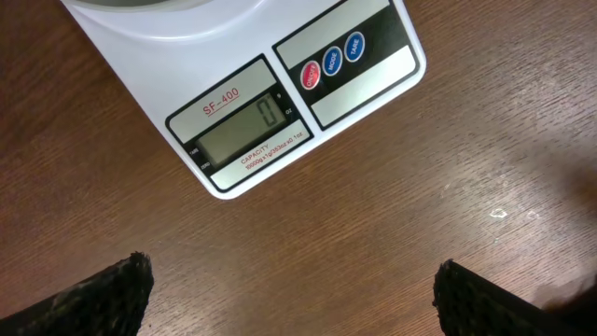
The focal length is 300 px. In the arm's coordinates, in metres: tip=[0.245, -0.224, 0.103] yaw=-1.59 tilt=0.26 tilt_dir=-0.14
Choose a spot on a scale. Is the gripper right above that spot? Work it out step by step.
Scale: pixel (252, 75)
Where the gripper would land: (292, 184)
Offset right in the picture ≈ -0.023 m
Offset up in the picture ≈ 0.070 m
Picture right, in the arm's axes = (cos(yaw), sin(yaw)) = (cos(-1.59), sin(-1.59)) = (-0.019, -1.000)
Picture up, in the arm's axes = (-sin(yaw), cos(yaw)) = (1.000, -0.019)
Move = offset right × picture right + offset up × picture up = -0.023 × (-0.019, -1.000) + 0.070 × (1.000, -0.019) = (0.070, 0.022) m
New position = tip + move = (0.245, -0.224) + (0.070, 0.022) = (0.315, -0.202) m
Distance to move = √(0.070² + 0.022²) = 0.073 m
Lined up (within 0.02 m)? 0.073 ≥ 0.02, so no
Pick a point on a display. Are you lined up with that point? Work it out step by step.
Display: pixel (259, 119)
Where the gripper would land: (292, 184)
Offset right in the picture ≈ -0.020 m
Offset up in the picture ≈ 0.045 m
Picture right, in the arm's axes = (cos(yaw), sin(yaw)) = (cos(-1.59), sin(-1.59)) = (-0.019, -1.000)
Picture up, in the arm's axes = (-sin(yaw), cos(yaw)) = (1.000, -0.019)
Move = offset right × picture right + offset up × picture up = -0.020 × (-0.019, -1.000) + 0.045 × (1.000, -0.019) = (0.045, 0.019) m
New position = tip + move = (0.245, -0.224) + (0.045, 0.019) = (0.290, -0.205) m
Distance to move = √(0.045² + 0.019²) = 0.049 m
Lined up (within 0.02 m)? 0.049 ≥ 0.02, so no
